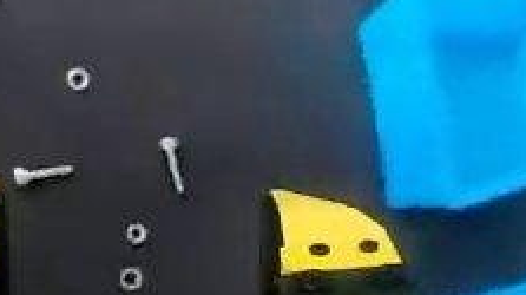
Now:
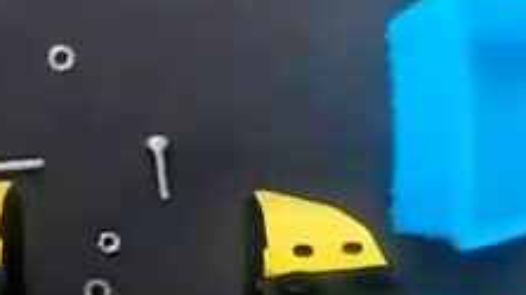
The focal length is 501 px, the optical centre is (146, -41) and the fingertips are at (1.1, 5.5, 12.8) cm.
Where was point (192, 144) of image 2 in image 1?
[199, 145]
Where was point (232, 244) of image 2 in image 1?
[248, 241]
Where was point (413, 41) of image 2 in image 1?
[383, 41]
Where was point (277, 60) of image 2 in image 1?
[263, 67]
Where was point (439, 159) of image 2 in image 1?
[420, 139]
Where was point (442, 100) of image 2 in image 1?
[415, 88]
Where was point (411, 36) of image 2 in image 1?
[380, 37]
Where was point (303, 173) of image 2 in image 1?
[299, 165]
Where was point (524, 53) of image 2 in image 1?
[491, 40]
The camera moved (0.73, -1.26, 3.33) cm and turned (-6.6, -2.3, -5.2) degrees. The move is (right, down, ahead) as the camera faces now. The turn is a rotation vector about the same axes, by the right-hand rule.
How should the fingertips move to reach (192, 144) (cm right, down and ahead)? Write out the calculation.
In image 1: (199, 145)
Lens distortion: small
Without the rotation = (199, 145) rotated by (6.6, 2.3, 5.2) degrees = (203, 87)
Disparity in y = 87 - 144 = -57 px
Pixels from centre = 87 - (-41) = 128 px
Depth = (focal length × move down - pixels from centre × move ahead) / disparity = (501 × (-1.26) - 128 × 3.33) / (-57) = (-631.26 - 426.24) / (-57) = -1057.5 / (-57) = 18.6 cm
Right of the camera ≈ 1.8 cm
Down from the camera ≈ 7.2 cm
Offset = (right, down, depth) - fingertips = (1.8, 7.2, 18.6) - (1.1, 5.5, 12.8) = (0.7, 1.7, 5.8) cm
Between the fingers? no
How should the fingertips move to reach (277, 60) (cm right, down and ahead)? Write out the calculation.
In image 1: (263, 67)
Lens distortion: small
Without the rotation = (263, 67) rotated by (6.6, 2.3, 5.2) degrees = (274, 20)
Disparity in y = 20 - 60 = -40 px
Pixels from centre = 20 - (-41) = 61 px
Depth = (focal length × move down - pixels from centre × move ahead) / disparity = (501 × (-1.26) - 61 × 3.33) / (-40) = (-631.26 - 203.13) / (-40) = -834.39 / (-40) = 20.9 cm
Right of the camera ≈ 5.6 cm
Down from the camera ≈ 4.3 cm
Offset = (right, down, depth) - fingertips = (5.6, 4.3, 20.9) - (1.1, 5.5, 12.8) = (4.5, -1.2, 8.1) cm
Between the fingers? no
